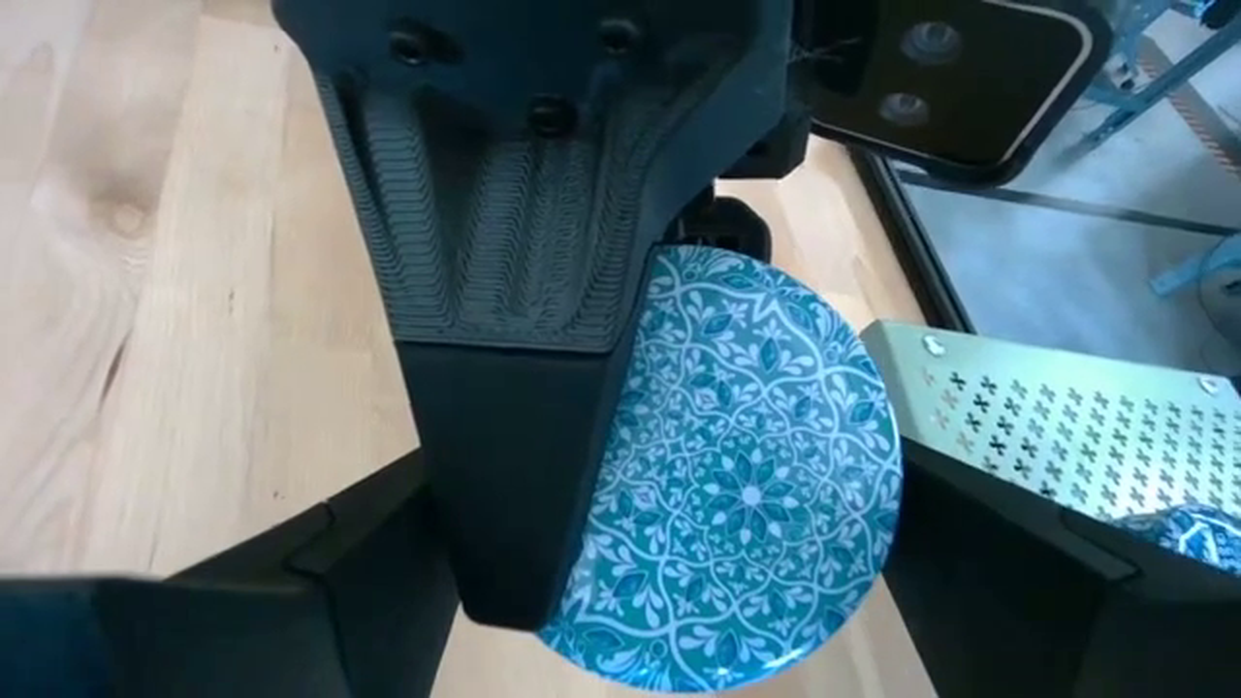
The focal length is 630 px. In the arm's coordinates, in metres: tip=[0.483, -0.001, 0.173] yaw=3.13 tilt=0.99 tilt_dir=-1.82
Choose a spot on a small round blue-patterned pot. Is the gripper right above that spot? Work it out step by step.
Small round blue-patterned pot: at (747, 503)
Where the gripper would land: (678, 452)
Gap right in the picture ≈ 0.000 m
Gap up in the picture ≈ -0.017 m
Picture right, in the arm's axes = (cos(yaw), sin(yaw)) = (cos(3.13), sin(3.13)) = (-1.000, 0.012)
Picture up, in the arm's axes = (-sin(yaw), cos(yaw)) = (-0.012, -1.000)
Move = gap right · picture right + gap up · picture up = 0.000 · (-1.000, 0.012) + (-0.017) · (-0.012, -1.000) = (0.000, 0.017) m
Goal = tip + move = (0.483, -0.001) + (0.000, 0.017) = (0.483, 0.016) m
Distance to move = √(0.000² + 0.017²) = 0.017 m
Lined up (within 0.02 m)? 0.017 < 0.02, so yes
